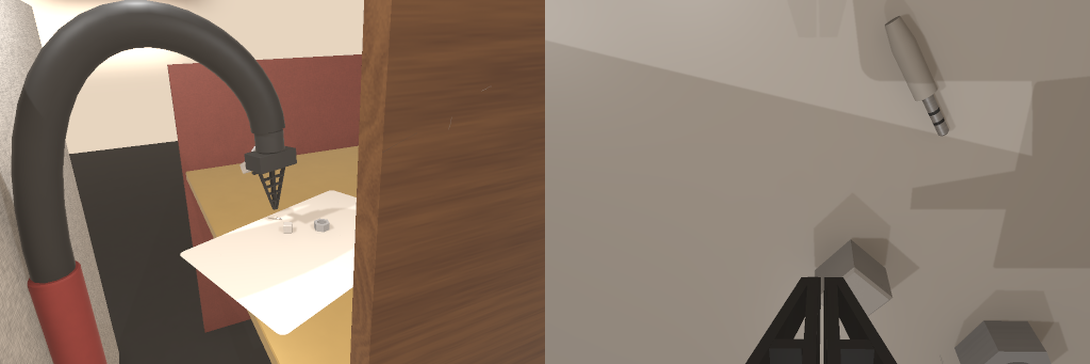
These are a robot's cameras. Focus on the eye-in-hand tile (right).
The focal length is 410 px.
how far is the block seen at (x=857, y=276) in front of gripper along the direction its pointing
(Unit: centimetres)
3.1 centimetres from the fingertips.
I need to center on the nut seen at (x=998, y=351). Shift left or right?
Right, no doubt.
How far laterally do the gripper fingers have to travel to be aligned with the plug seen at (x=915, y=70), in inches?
Close to 1.0 inches to the right.
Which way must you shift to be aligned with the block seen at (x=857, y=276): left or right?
right
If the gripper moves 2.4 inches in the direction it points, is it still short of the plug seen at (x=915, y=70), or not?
no
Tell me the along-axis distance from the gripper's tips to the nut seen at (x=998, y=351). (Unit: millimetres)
I'd say 36 millimetres.
